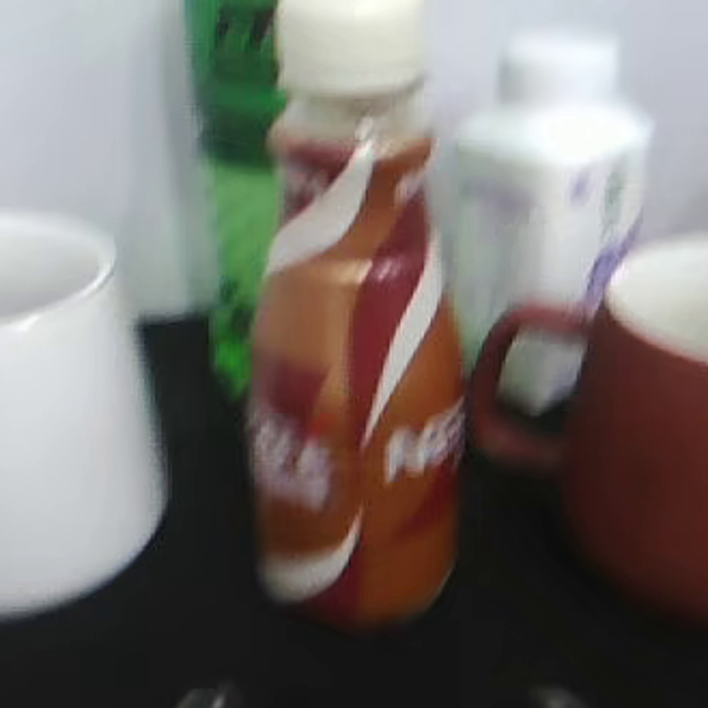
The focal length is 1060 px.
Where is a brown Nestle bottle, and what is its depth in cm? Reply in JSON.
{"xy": [358, 392], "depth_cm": 24.7}
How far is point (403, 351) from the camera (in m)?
0.246
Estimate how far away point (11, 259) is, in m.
0.315
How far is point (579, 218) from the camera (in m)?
0.362
